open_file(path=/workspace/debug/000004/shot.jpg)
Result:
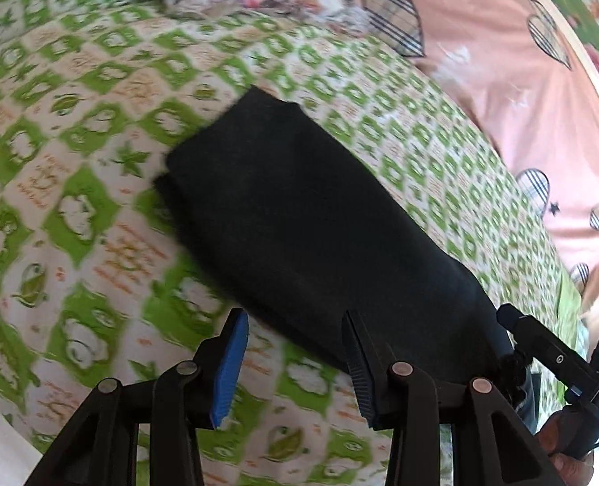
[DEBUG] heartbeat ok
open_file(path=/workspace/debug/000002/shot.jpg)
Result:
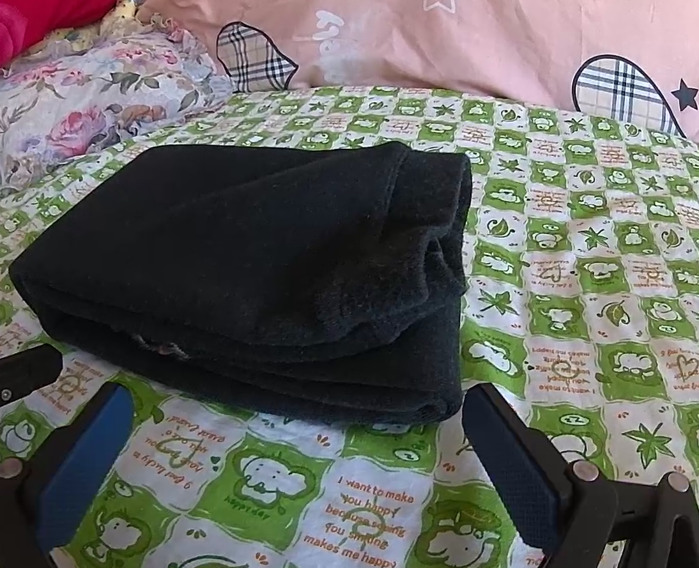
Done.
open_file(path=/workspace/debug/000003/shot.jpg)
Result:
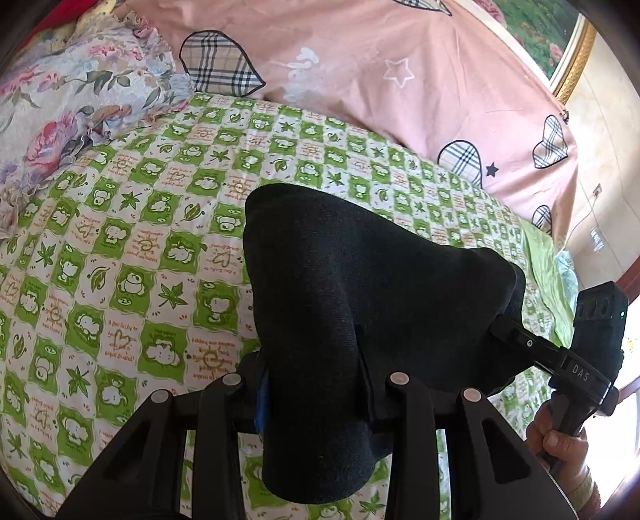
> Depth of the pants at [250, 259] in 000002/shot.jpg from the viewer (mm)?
165 millimetres
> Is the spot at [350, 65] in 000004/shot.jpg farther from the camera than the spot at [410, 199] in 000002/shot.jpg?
yes
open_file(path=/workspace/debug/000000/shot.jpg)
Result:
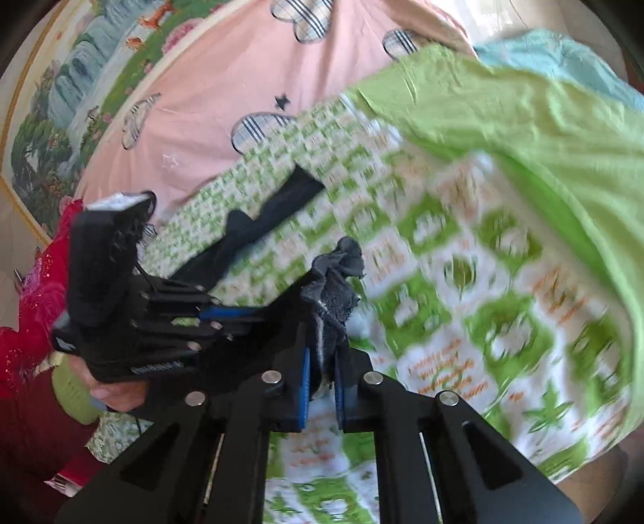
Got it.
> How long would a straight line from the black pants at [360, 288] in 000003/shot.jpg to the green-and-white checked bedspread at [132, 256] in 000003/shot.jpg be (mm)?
202 millimetres
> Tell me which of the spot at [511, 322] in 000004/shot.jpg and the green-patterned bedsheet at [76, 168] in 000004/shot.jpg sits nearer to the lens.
the green-patterned bedsheet at [76, 168] in 000004/shot.jpg
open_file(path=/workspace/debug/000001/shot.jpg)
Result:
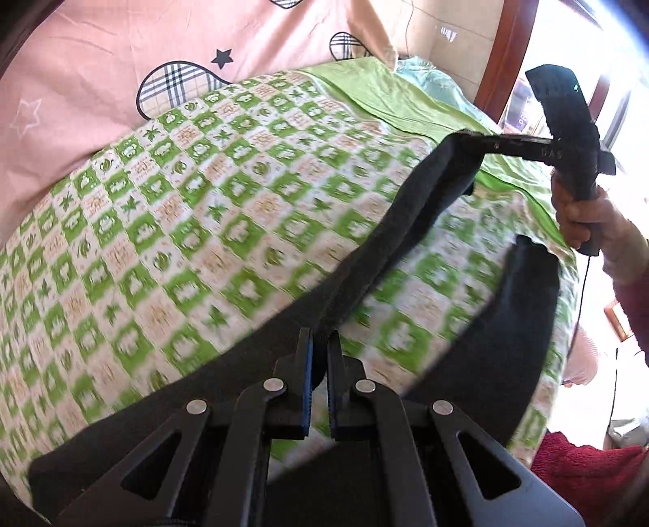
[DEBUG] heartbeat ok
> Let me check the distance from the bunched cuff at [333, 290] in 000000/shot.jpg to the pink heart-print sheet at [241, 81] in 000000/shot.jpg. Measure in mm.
653 millimetres
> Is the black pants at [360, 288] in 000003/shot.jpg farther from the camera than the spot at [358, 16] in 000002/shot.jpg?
no
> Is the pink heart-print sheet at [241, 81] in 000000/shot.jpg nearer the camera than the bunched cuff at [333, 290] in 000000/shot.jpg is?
no
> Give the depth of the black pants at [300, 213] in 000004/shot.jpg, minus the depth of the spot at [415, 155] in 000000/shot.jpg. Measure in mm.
-80 millimetres
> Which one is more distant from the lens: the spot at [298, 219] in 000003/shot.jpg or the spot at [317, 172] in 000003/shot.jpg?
the spot at [317, 172] in 000003/shot.jpg
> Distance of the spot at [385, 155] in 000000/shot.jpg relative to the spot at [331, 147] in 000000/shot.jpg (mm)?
145 millimetres
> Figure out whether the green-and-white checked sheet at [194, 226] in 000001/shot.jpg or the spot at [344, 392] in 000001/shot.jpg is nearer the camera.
the spot at [344, 392] in 000001/shot.jpg
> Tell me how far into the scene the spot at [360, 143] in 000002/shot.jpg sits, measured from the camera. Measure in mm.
394 millimetres
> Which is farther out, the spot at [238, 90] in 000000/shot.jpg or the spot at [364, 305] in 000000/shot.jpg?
the spot at [238, 90] in 000000/shot.jpg
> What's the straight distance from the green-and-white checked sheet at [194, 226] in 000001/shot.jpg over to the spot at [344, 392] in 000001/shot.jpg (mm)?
248 millimetres
